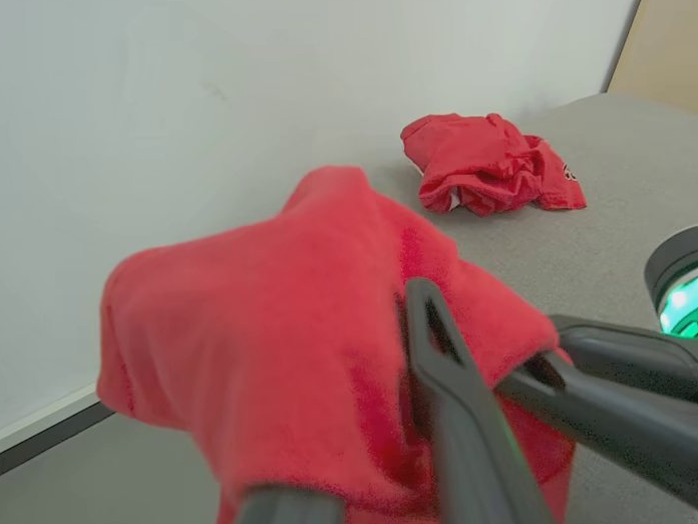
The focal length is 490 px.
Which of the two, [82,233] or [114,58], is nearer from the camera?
[114,58]

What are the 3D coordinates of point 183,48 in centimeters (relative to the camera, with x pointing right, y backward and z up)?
(-18.5, -55.3, 24.0)

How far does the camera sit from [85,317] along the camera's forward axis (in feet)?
2.064

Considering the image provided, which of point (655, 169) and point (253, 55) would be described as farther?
point (655, 169)

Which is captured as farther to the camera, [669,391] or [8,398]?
[8,398]

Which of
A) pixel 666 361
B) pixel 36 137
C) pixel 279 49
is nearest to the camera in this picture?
pixel 666 361

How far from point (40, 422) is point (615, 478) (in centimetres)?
66.5

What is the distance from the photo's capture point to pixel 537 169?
0.570 meters

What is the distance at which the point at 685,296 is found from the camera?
0.165 m

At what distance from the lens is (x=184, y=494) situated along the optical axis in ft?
2.136

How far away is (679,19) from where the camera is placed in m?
1.282

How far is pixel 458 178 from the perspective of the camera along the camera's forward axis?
52.7 cm

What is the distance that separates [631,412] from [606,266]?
451mm

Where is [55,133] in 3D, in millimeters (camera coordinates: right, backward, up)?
(-296, -504, 131)

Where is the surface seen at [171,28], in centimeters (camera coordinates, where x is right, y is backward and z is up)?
(-19.1, -53.3, 25.3)

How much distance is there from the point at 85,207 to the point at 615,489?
23.62 inches

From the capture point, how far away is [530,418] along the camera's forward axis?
0.118 metres

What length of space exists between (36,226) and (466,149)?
1.567 feet

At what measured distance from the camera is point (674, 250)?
177mm

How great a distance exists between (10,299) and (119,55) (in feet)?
0.956

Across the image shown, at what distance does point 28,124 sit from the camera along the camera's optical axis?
0.484m

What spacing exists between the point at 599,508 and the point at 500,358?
0.396 meters

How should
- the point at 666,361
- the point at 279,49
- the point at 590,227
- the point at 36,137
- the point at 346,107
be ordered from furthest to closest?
1. the point at 346,107
2. the point at 279,49
3. the point at 590,227
4. the point at 36,137
5. the point at 666,361
